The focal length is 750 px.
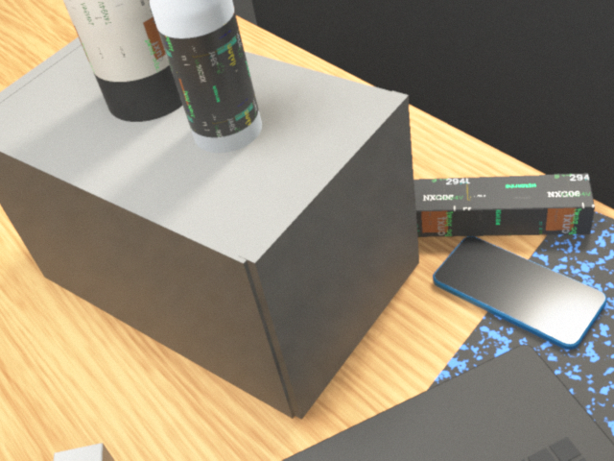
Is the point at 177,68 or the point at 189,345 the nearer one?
the point at 177,68

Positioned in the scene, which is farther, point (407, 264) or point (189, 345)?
point (407, 264)

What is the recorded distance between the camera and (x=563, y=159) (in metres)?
1.23

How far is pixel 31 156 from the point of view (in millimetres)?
607

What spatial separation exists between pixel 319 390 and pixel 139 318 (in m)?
0.18

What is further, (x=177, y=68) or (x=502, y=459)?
(x=502, y=459)

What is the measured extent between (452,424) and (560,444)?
0.08 meters

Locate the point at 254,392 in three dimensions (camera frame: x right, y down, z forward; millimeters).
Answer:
(-45, 138, 640)

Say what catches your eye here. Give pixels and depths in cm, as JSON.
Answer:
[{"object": "box", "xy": [504, 206], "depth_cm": 70.8}, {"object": "phone", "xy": [521, 291], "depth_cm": 67.2}]

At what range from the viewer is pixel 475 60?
1.26m

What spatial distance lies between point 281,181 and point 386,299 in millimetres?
200

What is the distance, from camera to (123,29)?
1.829ft

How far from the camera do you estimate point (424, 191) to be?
2.419 feet

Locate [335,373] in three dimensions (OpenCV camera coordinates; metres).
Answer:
(0.024, 0.123, 0.650)

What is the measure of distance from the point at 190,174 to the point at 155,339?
211 millimetres

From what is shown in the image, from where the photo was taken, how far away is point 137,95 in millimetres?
599

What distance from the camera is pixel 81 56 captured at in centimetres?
70.7

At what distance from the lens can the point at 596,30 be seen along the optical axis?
1.04 meters
